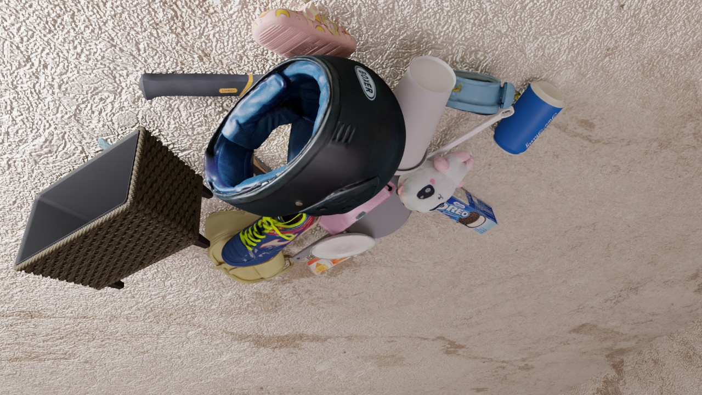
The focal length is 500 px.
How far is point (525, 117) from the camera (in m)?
0.99
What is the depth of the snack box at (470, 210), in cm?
123.7
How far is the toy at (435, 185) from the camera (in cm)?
108.9
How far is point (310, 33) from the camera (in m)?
0.76
